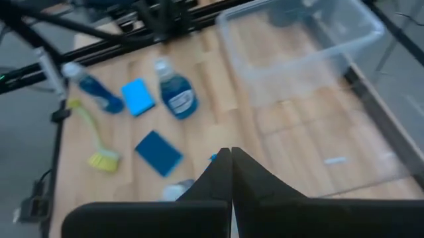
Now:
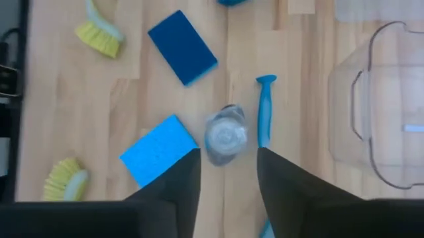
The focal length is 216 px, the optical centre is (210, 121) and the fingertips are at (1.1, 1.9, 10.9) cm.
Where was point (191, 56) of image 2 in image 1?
[164, 156]
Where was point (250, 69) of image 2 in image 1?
[205, 153]
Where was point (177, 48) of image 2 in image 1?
[154, 154]
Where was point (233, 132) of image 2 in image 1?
[177, 190]
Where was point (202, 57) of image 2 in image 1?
[171, 154]
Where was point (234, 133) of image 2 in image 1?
[177, 190]
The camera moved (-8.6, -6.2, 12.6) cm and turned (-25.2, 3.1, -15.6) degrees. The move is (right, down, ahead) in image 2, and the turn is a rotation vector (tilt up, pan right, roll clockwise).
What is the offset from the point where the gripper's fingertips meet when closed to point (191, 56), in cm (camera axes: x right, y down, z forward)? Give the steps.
In image 1: (164, 156)
Lens distortion: small
Corrected for the turn = (164, 156) rotated by (25.2, -3.1, 15.6) degrees = (155, 44)
Shift in x = 155 - 191 = -36 px
Pixels from centre = 155 - 210 = -55 px
Depth = (focal length · move right - pixels from centre · move ahead) / shift = (216 · (-8.6) - (-55) · 12.6) / (-36) = (-1857.6 - (-693)) / (-36) = -1164.6 / (-36) = 32.3 cm
Right of the camera = (x - centre x) · depth / focal length = (191 - 210) · 32.3 / 216 = -2.8 cm
Down from the camera = (y - centre y) · depth / focal length = (56 - 121) · 32.3 / 216 = -9.7 cm
Offset = (right, down, depth) - fingertips = (-2.8, -9.7, 32.3) - (1.1, 1.9, 10.9) = (-3.9, -11.6, 21.4) cm
Would the fingertips close on that exact spot? no
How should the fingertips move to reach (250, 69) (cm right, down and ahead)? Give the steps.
In image 1: (205, 153)
Lens distortion: small
Corrected for the turn = (205, 153) rotated by (25.2, -3.1, 15.6) degrees = (198, 53)
Shift in x = 198 - 250 = -52 px
Pixels from centre = 198 - 210 = -12 px
Depth = (focal length · move right - pixels from centre · move ahead) / shift = (216 · (-8.6) - (-12) · 12.6) / (-52) = (-1857.6 - (-151.2)) / (-52) = -1706.4 / (-52) = 32.8 cm
Right of the camera = (x - centre x) · depth / focal length = (250 - 210) · 32.8 / 216 = 6.1 cm
Down from the camera = (y - centre y) · depth / focal length = (69 - 121) · 32.8 / 216 = -7.9 cm
Offset = (right, down, depth) - fingertips = (6.1, -7.9, 32.8) - (1.1, 1.9, 10.9) = (5.0, -9.8, 21.9) cm
Would the fingertips close on that exact spot? no
